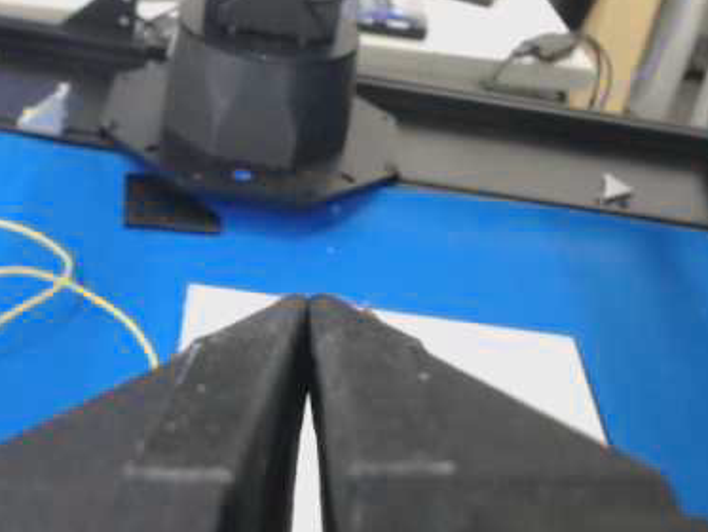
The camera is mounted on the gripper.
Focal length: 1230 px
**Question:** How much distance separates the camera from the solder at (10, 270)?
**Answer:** Depth: 62.0 cm.

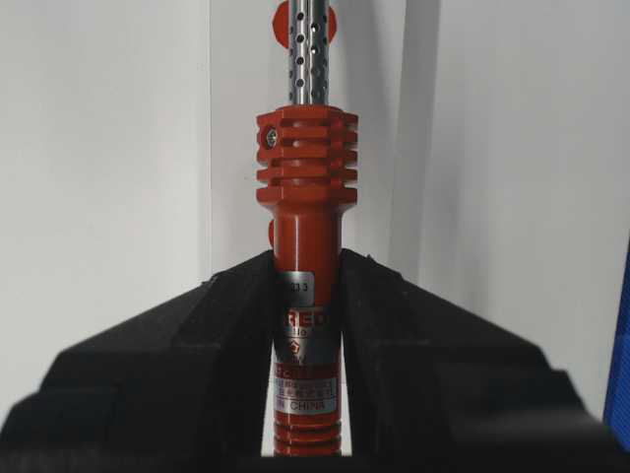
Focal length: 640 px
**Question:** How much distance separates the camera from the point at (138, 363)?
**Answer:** Depth: 7.8 cm.

